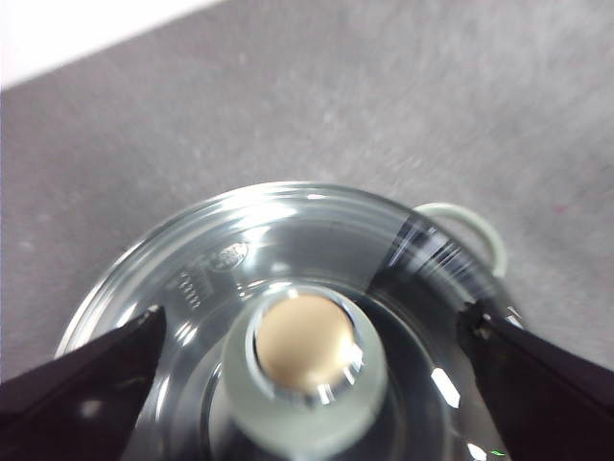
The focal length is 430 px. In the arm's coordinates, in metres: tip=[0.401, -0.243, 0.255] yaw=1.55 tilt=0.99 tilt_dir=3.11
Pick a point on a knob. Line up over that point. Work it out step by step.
Knob: pixel (307, 369)
Where the gripper would land: (312, 368)
Gap right in the image ≈ -0.002 m
Gap up in the image ≈ 0.000 m
Image right, in the arm's axes = (cos(yaw), sin(yaw)) = (cos(1.55), sin(1.55)) = (0.021, 1.000)
Image up, in the arm's axes = (-sin(yaw), cos(yaw)) = (-1.000, 0.021)
Move = gap right × image right + gap up × image up = -0.002 × (0.021, 1.000) + 0.000 × (-1.000, 0.021) = (0.000, -0.002) m
Goal = tip + move = (0.401, -0.243) + (0.000, -0.002) = (0.401, -0.245) m
Distance to move = √(0.000² + (-0.002)²) = 0.002 m
Lined up to begin with (within 0.02 m)? 0.002 < 0.02, so yes
